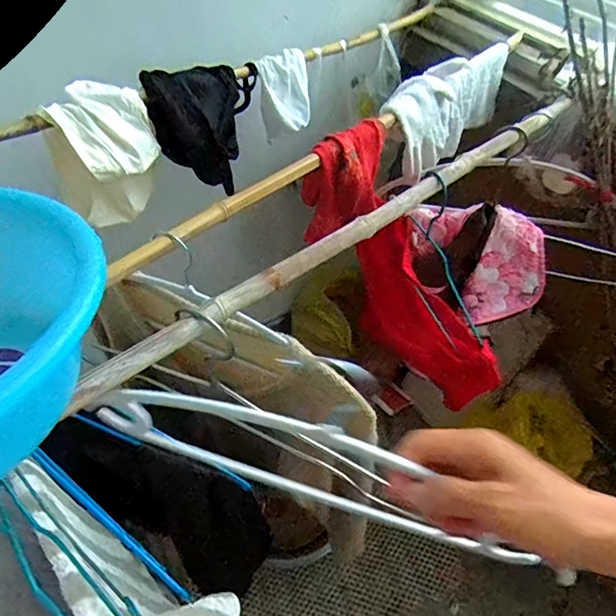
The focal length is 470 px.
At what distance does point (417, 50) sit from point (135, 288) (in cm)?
80.8

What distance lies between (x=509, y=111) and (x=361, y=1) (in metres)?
0.366

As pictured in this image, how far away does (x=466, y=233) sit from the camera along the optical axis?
751mm

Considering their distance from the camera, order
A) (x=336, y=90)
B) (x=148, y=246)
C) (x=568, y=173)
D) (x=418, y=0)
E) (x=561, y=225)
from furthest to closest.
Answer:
(x=418, y=0) → (x=336, y=90) → (x=561, y=225) → (x=568, y=173) → (x=148, y=246)

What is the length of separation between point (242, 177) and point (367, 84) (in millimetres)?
321

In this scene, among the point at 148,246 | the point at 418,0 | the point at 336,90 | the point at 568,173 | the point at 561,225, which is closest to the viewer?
the point at 148,246

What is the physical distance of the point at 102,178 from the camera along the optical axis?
2.046 ft

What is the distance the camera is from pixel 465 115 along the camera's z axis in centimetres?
80.2

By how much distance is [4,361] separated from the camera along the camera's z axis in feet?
1.115

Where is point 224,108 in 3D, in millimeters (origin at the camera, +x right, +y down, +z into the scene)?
(-123, -295, 701)

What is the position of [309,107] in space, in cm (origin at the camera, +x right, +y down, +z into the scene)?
(0.3, -35.3, 83.4)

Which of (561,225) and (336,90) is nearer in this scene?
(561,225)

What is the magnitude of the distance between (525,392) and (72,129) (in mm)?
995

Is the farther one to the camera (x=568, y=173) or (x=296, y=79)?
(x=296, y=79)

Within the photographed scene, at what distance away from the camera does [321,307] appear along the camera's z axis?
1.323 metres

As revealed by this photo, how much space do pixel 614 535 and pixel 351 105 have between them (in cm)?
85.7

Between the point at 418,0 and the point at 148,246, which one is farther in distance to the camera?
the point at 418,0

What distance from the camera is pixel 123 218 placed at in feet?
2.399

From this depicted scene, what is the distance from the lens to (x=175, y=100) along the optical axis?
667 mm

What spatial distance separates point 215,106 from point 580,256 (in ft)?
1.975

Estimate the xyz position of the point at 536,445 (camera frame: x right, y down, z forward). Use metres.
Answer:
(0.497, 0.299, 1.029)

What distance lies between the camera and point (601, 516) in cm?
26.3

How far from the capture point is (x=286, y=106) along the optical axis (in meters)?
0.807
